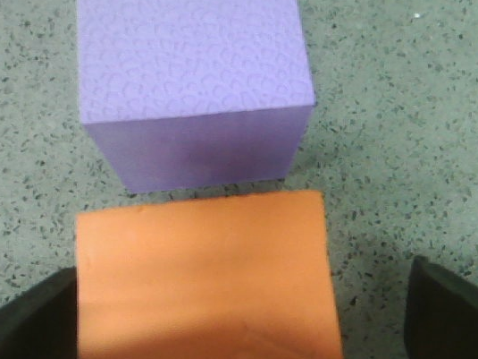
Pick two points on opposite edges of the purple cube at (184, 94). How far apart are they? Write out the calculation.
True size ~ 6.0 cm
Edges: (79, 94), (313, 94)
Size in pixels = 313 - 79 = 234 px
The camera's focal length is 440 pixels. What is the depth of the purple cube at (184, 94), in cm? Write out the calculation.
Distance from the camera = focal length * true size / size in pixels = 440 * 6.0 / 234 = 11.3 cm
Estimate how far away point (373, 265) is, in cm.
16.1
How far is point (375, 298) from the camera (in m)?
0.16
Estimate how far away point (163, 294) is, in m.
0.10
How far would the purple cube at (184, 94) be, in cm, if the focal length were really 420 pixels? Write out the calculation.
Distance from the camera = focal length * true size / size in pixels = 420 * 6.0 / 234 = 10.8 cm
